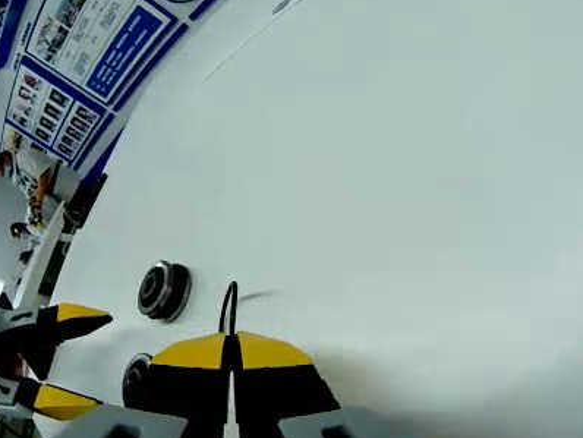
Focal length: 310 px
> distance camera the spot at pixel (224, 220)
(Unit: centimeters)
20.9 cm
> Work out how far the spot at pixel (68, 394) is from the camera's viewpoint. (Unit: centimeters)
14.2 cm
> whether the spot at pixel (68, 156) is farther from the viewer than the spot at pixel (366, 397)
yes
> Estimate how far the spot at pixel (68, 394) lies from the spot at pixel (457, 176) in the physical scene. (Unit: centimeters)
25.2 cm
